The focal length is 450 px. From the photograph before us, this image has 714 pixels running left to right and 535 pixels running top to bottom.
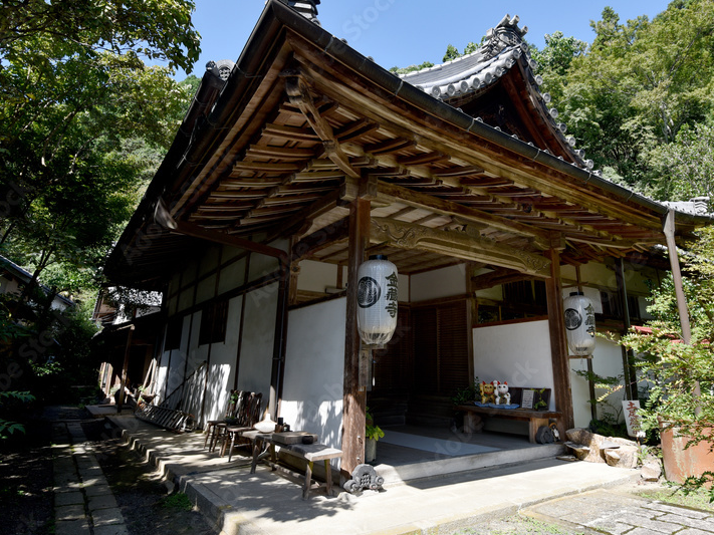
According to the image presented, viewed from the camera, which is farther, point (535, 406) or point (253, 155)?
point (535, 406)

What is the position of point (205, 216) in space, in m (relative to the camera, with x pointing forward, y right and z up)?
(6.75, -2.18, 0.77)

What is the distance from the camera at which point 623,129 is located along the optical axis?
20.2 meters

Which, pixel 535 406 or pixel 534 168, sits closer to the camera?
pixel 534 168

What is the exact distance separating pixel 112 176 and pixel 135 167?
1.71 metres

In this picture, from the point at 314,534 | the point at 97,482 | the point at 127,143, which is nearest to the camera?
the point at 314,534

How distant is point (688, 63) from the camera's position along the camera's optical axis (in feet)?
62.3

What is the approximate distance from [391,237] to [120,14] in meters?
4.60

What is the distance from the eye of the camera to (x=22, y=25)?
19.7ft

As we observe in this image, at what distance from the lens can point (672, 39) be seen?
63.6 ft

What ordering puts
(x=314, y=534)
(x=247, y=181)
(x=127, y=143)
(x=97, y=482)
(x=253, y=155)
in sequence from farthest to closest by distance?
1. (x=127, y=143)
2. (x=97, y=482)
3. (x=247, y=181)
4. (x=253, y=155)
5. (x=314, y=534)

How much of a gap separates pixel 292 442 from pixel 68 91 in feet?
24.6

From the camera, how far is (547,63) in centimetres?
2594

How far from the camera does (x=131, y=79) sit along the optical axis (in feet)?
29.1

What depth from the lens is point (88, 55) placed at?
6.64m

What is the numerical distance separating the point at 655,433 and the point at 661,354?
429 centimetres

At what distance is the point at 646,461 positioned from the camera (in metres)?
6.05

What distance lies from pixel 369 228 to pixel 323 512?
9.99 feet

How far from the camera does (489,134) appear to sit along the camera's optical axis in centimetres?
426

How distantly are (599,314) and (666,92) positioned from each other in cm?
1555

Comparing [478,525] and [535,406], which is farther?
[535,406]

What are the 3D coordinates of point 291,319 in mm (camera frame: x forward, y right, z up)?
(6999, -961, -782)

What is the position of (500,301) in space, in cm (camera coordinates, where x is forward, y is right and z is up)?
(926, 308, -71)
